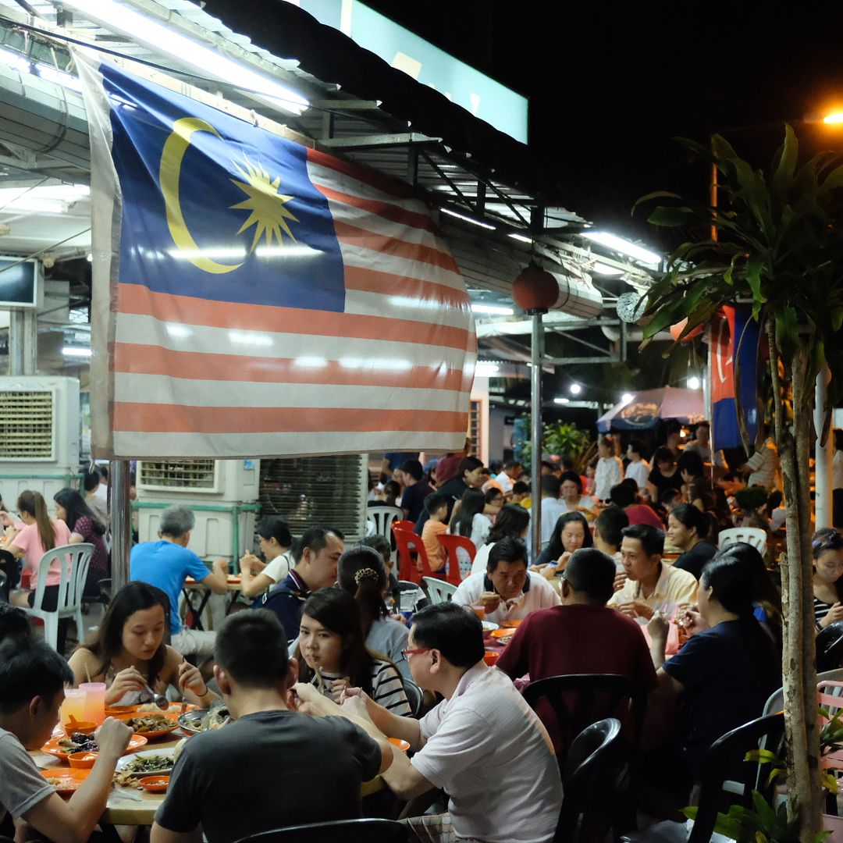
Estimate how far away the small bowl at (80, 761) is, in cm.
350.4
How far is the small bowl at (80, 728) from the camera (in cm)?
381.2
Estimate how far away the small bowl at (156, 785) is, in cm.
329.2
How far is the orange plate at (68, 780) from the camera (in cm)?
338.3
